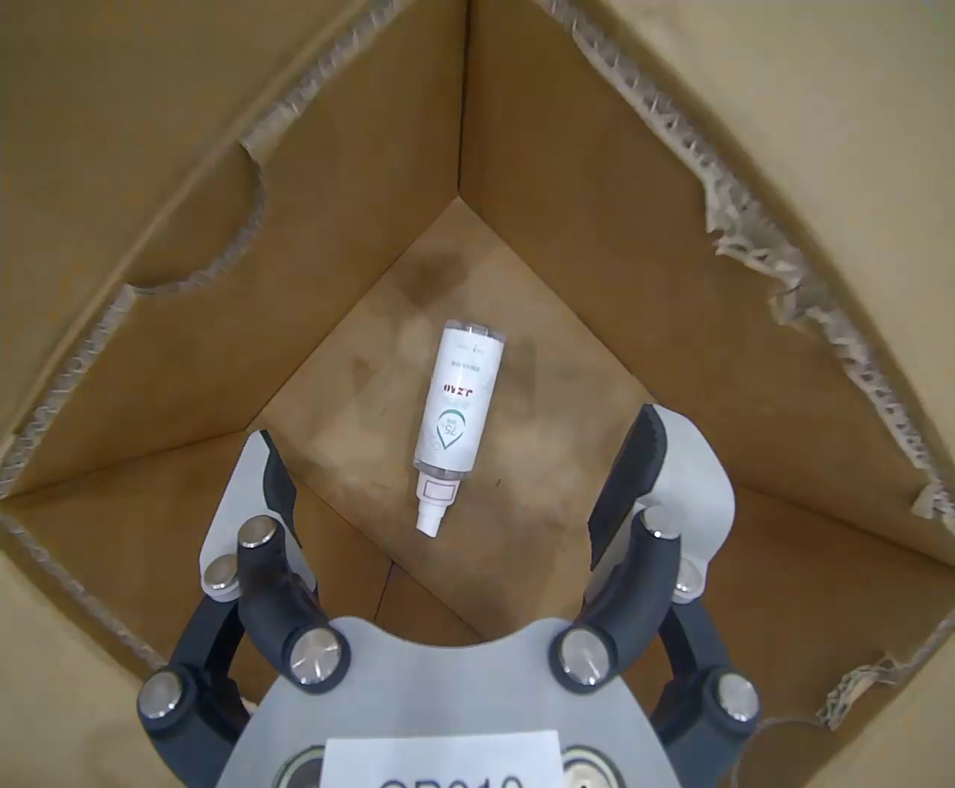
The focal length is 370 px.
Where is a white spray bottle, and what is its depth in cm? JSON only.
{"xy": [459, 397], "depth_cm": 21.8}
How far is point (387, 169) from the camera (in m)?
0.153
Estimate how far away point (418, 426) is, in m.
0.258
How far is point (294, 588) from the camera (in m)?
0.076
